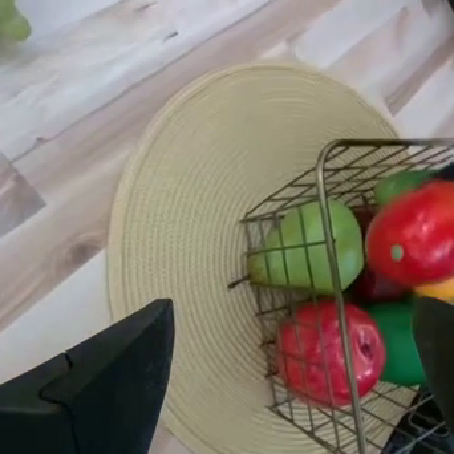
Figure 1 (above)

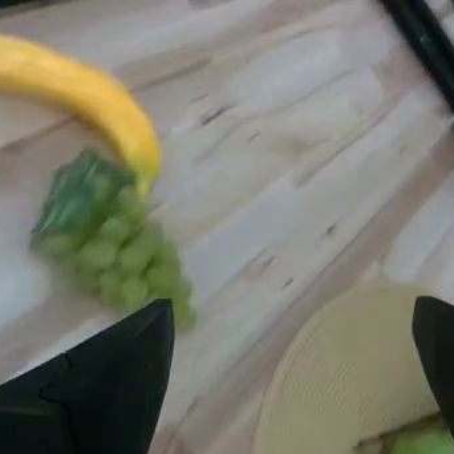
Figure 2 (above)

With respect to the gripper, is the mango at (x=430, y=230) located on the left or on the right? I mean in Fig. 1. Right.
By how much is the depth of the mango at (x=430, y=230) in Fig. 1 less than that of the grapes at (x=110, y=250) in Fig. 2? 41 mm.
